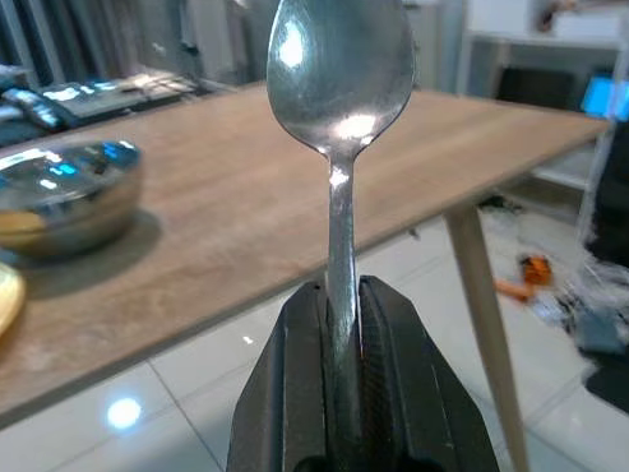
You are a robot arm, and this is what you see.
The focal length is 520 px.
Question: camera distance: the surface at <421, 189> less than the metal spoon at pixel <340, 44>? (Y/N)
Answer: N

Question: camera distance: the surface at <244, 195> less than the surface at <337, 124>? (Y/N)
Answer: N

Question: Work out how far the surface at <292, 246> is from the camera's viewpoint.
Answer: 434 mm or so.

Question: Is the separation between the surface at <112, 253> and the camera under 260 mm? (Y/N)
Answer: N

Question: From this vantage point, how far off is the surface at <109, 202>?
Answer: 419 mm, roughly.

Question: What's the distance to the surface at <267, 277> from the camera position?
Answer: About 396 mm from the camera.

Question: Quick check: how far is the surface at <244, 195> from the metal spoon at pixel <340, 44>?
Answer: Around 408 mm, point to point.

